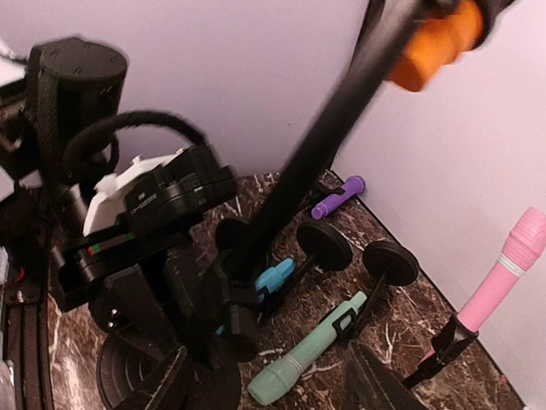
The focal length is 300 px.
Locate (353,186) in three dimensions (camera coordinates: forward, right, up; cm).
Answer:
(73.2, 19.9, 4.6)

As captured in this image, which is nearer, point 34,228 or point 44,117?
point 44,117

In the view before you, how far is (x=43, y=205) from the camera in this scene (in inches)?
19.14

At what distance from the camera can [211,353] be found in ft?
0.560

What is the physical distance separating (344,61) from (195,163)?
0.725m

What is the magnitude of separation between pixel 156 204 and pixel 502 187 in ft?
1.877

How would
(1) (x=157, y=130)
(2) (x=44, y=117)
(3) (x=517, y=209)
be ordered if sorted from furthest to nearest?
1. (1) (x=157, y=130)
2. (3) (x=517, y=209)
3. (2) (x=44, y=117)

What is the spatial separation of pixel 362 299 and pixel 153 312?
37.8 centimetres

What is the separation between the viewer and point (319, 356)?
415 millimetres

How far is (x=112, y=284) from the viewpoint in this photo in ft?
0.450

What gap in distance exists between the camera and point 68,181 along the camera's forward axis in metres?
0.160

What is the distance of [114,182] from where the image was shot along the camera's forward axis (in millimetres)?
126

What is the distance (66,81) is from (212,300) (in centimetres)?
13.6

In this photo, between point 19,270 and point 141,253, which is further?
point 19,270

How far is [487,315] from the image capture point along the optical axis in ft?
0.855

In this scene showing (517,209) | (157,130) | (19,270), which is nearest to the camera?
(19,270)

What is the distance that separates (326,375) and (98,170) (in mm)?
396

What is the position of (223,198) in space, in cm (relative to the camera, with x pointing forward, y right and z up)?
(11.9, -2.0, 0.2)

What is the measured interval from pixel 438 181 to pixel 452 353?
401 millimetres

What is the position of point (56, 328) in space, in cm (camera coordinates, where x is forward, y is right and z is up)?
(33.9, -31.6, -17.9)

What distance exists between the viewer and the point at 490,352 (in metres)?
0.465

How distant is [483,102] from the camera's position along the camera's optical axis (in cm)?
45.2

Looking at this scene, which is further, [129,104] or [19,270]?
[129,104]
